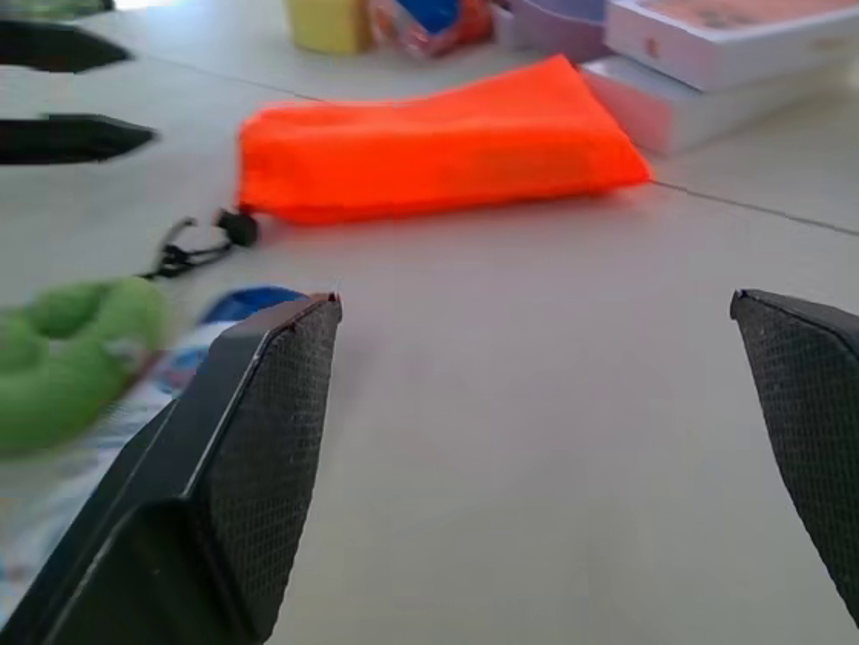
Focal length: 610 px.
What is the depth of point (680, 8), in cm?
36.5
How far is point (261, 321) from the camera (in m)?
0.08
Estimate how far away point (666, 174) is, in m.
0.32
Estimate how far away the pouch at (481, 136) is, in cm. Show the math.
Physical size ≈ 19.1 cm
Edges: (238, 165), (614, 121)
Apparent size = √((614 − 238)² + (165 − 121)²) = 379 px
Depth = focal length × physical size / apparent size = 610 × 19.1 / 379 = 30.7 cm
